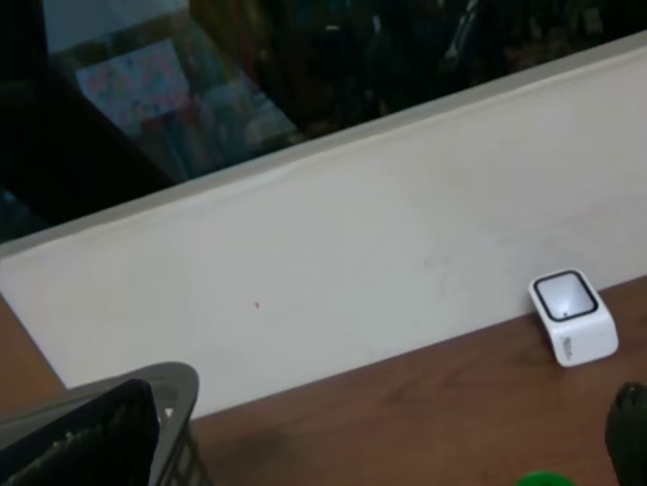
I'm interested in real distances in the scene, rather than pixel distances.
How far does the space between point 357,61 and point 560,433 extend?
0.56 m

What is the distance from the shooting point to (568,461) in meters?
0.55

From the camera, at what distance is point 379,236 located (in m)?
0.76

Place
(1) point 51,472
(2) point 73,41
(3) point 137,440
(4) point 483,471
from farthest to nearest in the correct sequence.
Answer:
1. (2) point 73,41
2. (4) point 483,471
3. (3) point 137,440
4. (1) point 51,472

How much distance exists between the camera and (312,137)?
2.449 feet

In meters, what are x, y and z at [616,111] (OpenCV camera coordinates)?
(0.425, -0.192, 0.683)

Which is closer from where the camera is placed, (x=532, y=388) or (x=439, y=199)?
(x=532, y=388)

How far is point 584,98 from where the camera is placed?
0.68 meters

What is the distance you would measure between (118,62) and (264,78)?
0.20 meters

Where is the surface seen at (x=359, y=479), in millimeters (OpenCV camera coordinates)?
(47, 299, 644)

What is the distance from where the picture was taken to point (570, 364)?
665 mm

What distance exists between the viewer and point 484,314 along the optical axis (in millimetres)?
803

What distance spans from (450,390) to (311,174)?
1.216ft

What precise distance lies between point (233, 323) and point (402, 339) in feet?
0.89

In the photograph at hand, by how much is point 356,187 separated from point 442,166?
130 millimetres

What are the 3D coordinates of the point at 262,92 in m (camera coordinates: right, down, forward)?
(-0.084, -0.215, 0.725)

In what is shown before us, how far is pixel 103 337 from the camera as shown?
831 mm

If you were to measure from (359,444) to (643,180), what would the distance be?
0.57 meters

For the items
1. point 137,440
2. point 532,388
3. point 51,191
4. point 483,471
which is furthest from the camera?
point 51,191

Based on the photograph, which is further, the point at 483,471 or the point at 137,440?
the point at 483,471

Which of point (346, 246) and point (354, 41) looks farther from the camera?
point (346, 246)

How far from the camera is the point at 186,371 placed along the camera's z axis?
1.571 feet

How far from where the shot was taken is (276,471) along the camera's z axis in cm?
70.8
